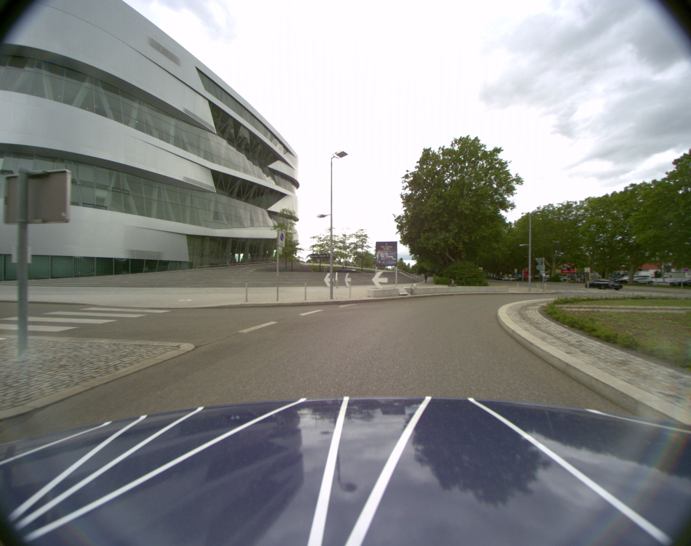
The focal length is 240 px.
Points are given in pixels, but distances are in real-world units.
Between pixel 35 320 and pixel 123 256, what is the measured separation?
4239 centimetres

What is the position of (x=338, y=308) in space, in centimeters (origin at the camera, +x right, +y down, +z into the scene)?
(-40, 166, 1231)

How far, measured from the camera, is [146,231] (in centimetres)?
4399

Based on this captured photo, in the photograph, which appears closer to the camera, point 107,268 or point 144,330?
point 144,330

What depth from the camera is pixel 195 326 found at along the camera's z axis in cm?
781

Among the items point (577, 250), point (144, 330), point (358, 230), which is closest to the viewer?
point (144, 330)

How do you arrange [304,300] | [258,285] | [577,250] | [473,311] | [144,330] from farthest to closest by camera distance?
[577,250] → [258,285] → [304,300] → [473,311] → [144,330]

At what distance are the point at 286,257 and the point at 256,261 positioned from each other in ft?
73.8

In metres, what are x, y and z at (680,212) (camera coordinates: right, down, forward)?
(44.80, -8.50, 32.55)

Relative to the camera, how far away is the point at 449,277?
37.7 m

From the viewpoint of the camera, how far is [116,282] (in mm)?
31249

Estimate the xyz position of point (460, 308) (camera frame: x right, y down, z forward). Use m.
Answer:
(6.07, 1.75, 13.00)

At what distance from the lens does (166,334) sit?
689cm

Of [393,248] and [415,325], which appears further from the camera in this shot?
[393,248]

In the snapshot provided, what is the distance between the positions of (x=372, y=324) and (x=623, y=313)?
33.2 feet

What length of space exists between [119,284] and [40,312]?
25.0m

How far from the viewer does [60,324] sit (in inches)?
313

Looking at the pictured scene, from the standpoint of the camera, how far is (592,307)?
39.4 feet

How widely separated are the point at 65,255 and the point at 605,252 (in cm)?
10137

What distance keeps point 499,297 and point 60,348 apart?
82.4 ft

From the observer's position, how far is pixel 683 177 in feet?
112

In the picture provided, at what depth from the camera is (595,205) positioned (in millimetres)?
53887

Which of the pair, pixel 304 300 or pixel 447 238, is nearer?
pixel 304 300
